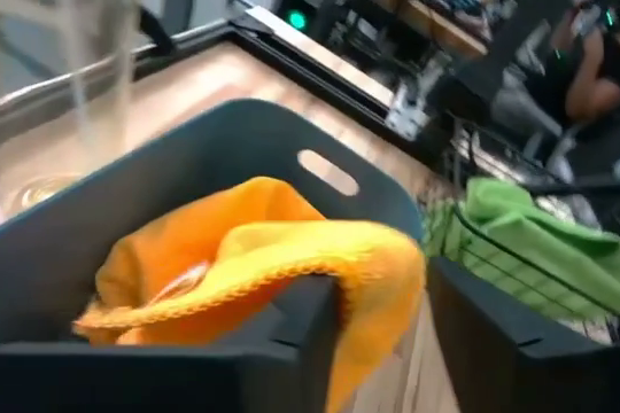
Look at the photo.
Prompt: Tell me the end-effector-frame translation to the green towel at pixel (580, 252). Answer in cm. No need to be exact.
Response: 25 to the right, 14 down and 28 forward

